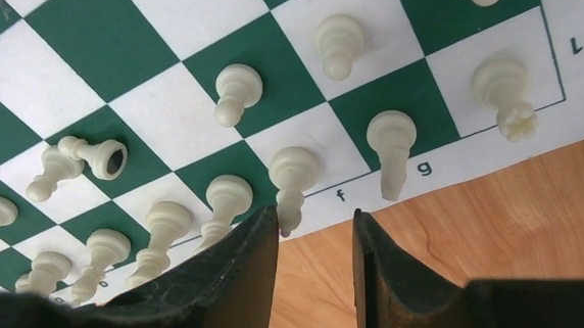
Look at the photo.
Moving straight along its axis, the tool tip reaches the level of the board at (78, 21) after four centimetres.
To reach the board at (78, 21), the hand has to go left.
